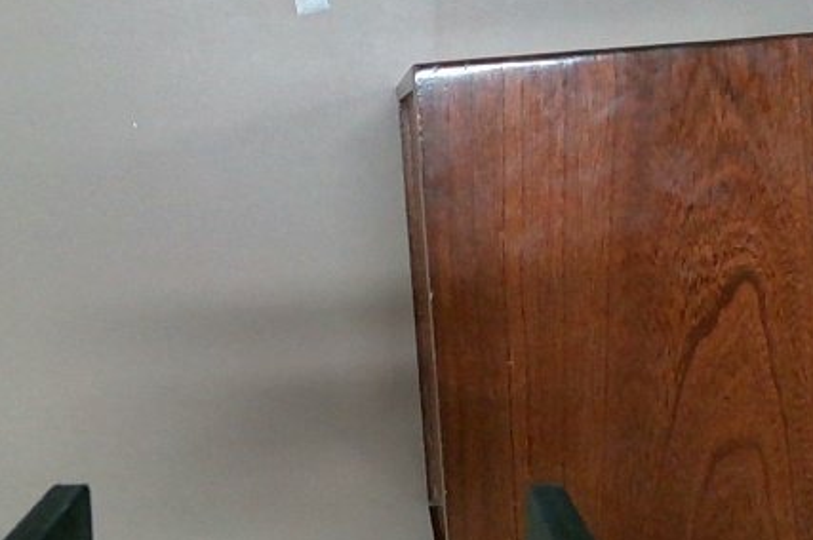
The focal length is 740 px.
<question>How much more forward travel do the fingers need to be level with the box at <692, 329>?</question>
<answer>Approximately 20.6 cm.</answer>
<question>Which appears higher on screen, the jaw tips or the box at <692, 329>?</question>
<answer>The box at <692, 329>.</answer>
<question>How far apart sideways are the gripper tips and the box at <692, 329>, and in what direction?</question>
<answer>Right: 17.9 cm.</answer>
